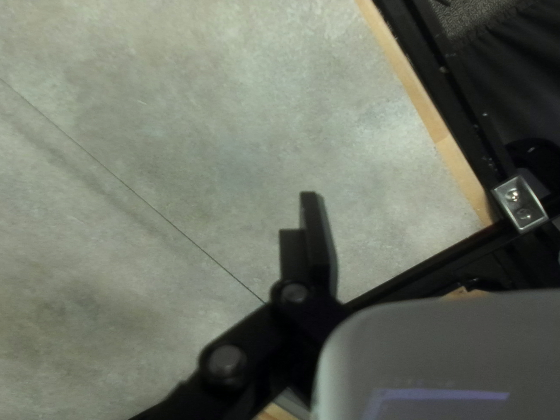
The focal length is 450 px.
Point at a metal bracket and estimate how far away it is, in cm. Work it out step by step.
Position in the image: (518, 201)
Edge pixels: (505, 181), (535, 227)
Apparent size = sqrt((535 - 505)^2 + (227 - 181)^2) = 55 px
Actual size ≈ 3.5 cm
Distance = focal length * actual size / apparent size = 450 * 3.5 / 55 = 28.6 cm
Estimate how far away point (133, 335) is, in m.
0.349
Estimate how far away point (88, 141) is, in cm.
25.1
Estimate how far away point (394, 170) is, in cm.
27.2
